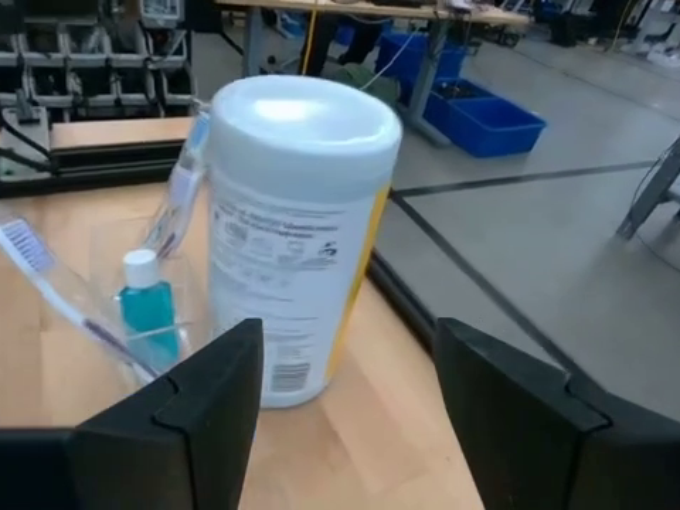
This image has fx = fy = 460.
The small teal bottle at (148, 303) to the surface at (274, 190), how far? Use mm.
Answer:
144mm.
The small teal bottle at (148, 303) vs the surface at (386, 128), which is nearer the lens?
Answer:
The surface at (386, 128).
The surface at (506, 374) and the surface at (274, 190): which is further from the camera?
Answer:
The surface at (274, 190).
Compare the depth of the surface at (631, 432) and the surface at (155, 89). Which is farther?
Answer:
The surface at (155, 89).
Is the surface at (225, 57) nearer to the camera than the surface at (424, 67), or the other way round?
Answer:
The surface at (424, 67).
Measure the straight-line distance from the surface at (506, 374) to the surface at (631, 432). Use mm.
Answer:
20mm.
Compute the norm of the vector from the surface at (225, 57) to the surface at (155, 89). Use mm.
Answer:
1774mm.
